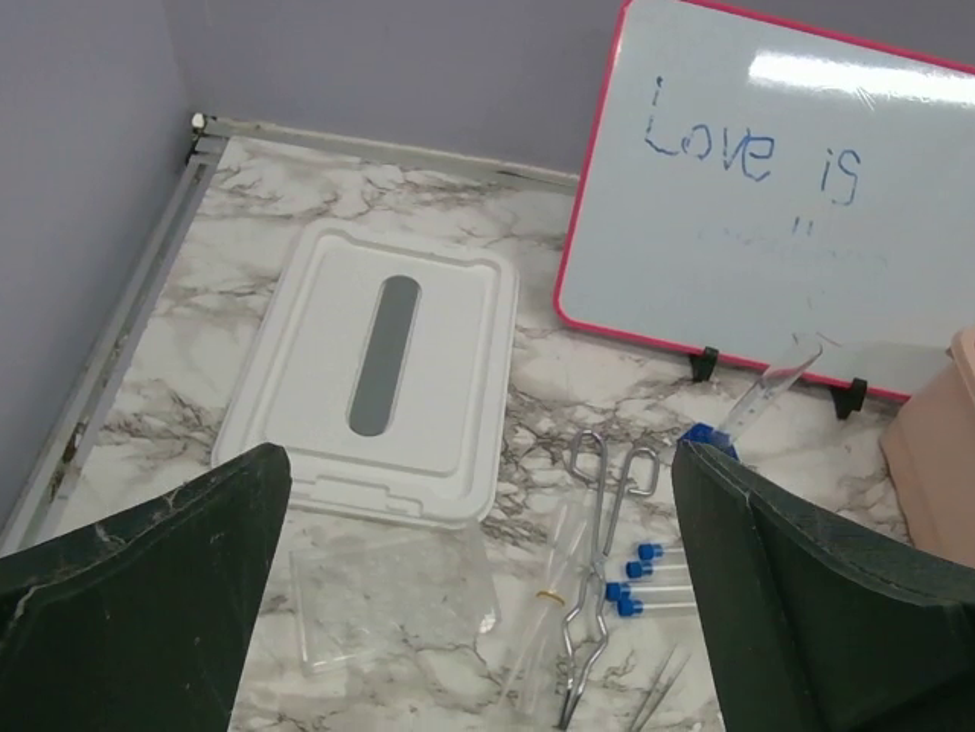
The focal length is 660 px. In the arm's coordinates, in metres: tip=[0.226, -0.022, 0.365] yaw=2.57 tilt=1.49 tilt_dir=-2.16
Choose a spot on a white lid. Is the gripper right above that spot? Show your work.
White lid: pixel (378, 365)
Going straight down, the gripper lands at: (395, 707)
Error right in the picture: about -0.040 m
Error up in the picture: about 0.258 m
Picture right, in the arm's axes = (cos(yaw), sin(yaw)) = (cos(2.57), sin(2.57)) = (-0.841, 0.541)
Picture up, in the arm's axes = (-sin(yaw), cos(yaw)) = (-0.541, -0.841)
Move = error right * picture right + error up * picture up = -0.040 * (-0.841, 0.541) + 0.258 * (-0.541, -0.841) = (-0.106, -0.239) m
Target = tip + move = (0.226, -0.022) + (-0.106, -0.239) = (0.120, -0.261) m
Distance to move = sqrt((-0.106)^2 + (-0.239)^2) = 0.261 m
Lined up (within 0.02 m)? 0.261 >= 0.02, so no
